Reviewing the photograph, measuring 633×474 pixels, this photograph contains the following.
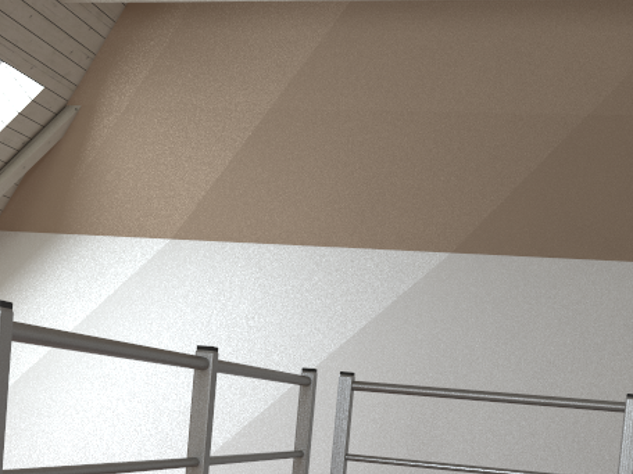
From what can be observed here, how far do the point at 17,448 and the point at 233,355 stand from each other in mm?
920

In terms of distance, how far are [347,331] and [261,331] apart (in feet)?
1.02

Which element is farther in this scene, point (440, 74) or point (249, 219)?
point (249, 219)

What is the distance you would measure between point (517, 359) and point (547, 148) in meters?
0.69

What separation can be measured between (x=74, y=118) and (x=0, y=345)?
10.1 ft

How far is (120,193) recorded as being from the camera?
4.44 m

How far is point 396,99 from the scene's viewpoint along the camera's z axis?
404cm

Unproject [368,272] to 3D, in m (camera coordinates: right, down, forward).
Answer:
(0.18, 0.12, 4.30)

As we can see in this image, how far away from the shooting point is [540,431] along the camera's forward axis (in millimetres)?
4085

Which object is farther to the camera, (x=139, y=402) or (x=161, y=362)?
(x=139, y=402)

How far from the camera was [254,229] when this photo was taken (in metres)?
4.38

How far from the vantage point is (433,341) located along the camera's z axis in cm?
421

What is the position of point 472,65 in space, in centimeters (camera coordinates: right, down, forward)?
(47, -50, 393)

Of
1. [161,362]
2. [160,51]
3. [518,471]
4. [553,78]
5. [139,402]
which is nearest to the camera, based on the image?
[161,362]

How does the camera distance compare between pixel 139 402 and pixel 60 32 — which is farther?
pixel 139 402

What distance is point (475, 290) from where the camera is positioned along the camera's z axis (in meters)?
4.21

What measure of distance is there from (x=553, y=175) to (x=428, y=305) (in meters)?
0.59

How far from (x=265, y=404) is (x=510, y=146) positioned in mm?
1196

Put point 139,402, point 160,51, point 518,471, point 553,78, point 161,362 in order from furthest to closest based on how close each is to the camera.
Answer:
point 139,402, point 160,51, point 553,78, point 518,471, point 161,362

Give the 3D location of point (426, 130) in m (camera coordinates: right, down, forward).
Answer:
(0.35, -0.32, 4.07)

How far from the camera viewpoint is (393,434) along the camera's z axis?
4.19 meters

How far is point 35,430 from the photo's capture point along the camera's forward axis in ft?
14.7

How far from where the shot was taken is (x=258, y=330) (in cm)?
436
